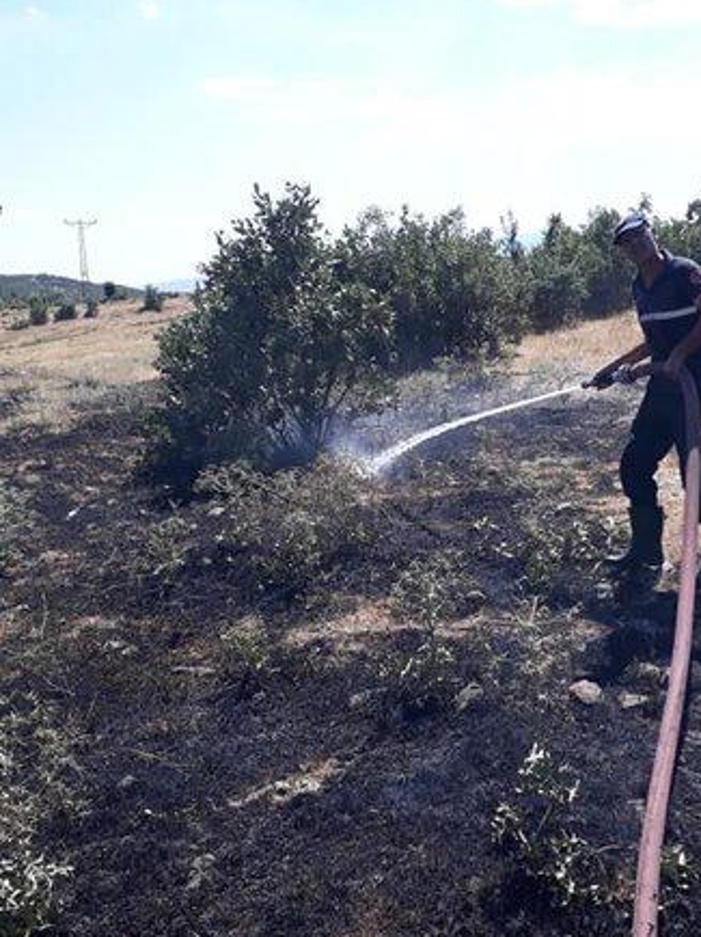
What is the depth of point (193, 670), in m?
4.926
